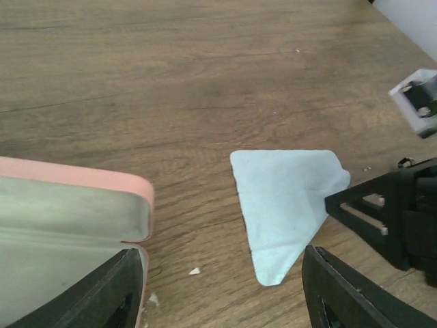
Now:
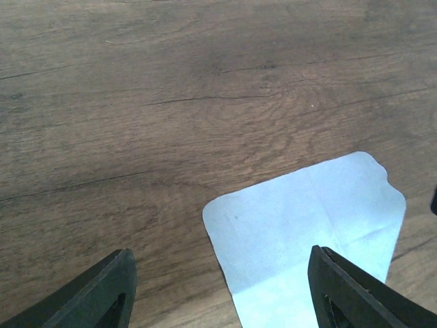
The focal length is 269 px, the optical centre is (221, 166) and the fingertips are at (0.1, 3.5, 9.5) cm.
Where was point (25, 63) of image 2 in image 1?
[115, 90]
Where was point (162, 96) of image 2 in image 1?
[188, 106]
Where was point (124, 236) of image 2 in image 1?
[172, 170]
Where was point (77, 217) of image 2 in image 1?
[147, 160]
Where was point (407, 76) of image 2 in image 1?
[332, 98]
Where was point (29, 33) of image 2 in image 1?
[115, 76]
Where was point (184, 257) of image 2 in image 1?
[205, 182]
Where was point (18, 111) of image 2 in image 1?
[114, 112]
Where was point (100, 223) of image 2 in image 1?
[159, 163]
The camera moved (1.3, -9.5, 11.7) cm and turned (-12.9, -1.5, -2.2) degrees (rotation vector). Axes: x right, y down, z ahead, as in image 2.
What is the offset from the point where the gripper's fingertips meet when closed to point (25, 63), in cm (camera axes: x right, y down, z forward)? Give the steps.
Match in image 1: (115, 90)
Lens distortion: small
Without the rotation = (115, 90) rotated by (12.9, 1.5, 2.2) degrees = (118, 16)
Parallax in x = 118 − 25 = 93 px
Pixels from centre = 118 − 221 = -103 px
Depth = (focal length × move right − pixels from centre × move ahead) / parallax = (269 × 1.3 − (-103) × 11.7) / 93 = (349.7 − (-1205.1)) / 93 = 1554.8 / 93 = 16.7 cm
Right of the camera ≈ -12.3 cm
Down from the camera ≈ -6.5 cm
Offset = (right, down, depth) − fingertips = (-12.3, -6.5, 16.7) − (0.1, 3.5, 9.5) = (-12.4, -10.0, 7.2) cm
Between the fingers? no
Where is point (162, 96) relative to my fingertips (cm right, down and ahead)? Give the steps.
Match in image 1: (188, 106)
Lens distortion: small
Without the rotation = (188, 106) rotated by (12.9, 1.5, 2.2) degrees = (196, 37)
Parallax in y = 37 − 96 = -59 px
Pixels from centre = 37 − 166 = -129 px
Depth = (focal length × move down − pixels from centre × move ahead) / parallax = (269 × (-9.5) − (-129) × 11.7) / (-59) = (-2555.5 − (-1509.3)) / (-59) = -1046.2 / (-59) = 17.7 cm
Right of the camera = (x − centre x) × depth / focal length = (162 − 221) × 17.7 / 269 = -3.9 cm
Down from the camera = (y − centre y) × depth / focal length = (96 − 166) × 17.7 / 269 = -4.6 cm
Offset = (right, down, depth) − fingertips = (-3.9, -4.6, 17.7) − (0.1, 3.5, 9.5) = (-4.0, -8.1, 8.2) cm
Between the fingers? no
